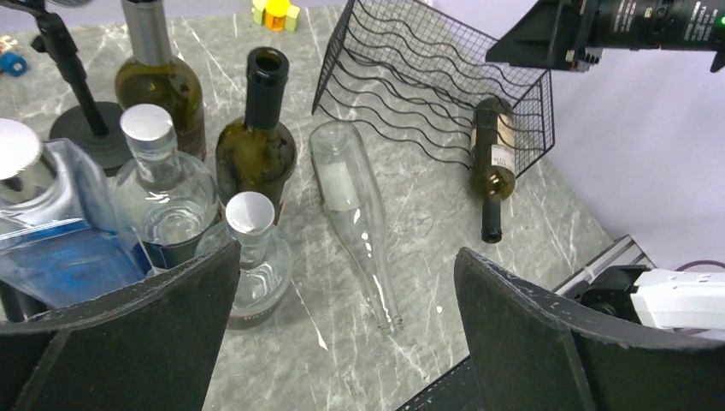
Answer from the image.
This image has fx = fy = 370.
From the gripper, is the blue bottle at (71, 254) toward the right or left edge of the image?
left
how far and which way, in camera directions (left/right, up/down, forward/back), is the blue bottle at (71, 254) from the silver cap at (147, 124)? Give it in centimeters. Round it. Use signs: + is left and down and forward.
[+1, +9, -6]
